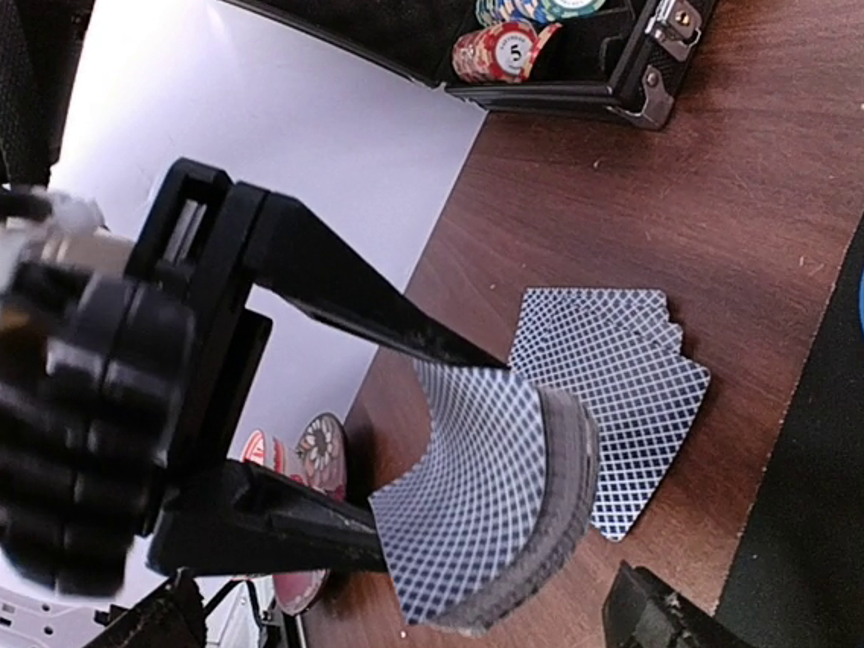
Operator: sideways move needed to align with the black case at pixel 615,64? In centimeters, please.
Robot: Right: 8.3 cm
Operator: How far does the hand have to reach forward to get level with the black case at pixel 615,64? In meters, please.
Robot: 0.142 m
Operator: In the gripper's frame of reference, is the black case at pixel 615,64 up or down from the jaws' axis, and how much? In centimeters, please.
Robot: Up: 11.4 cm
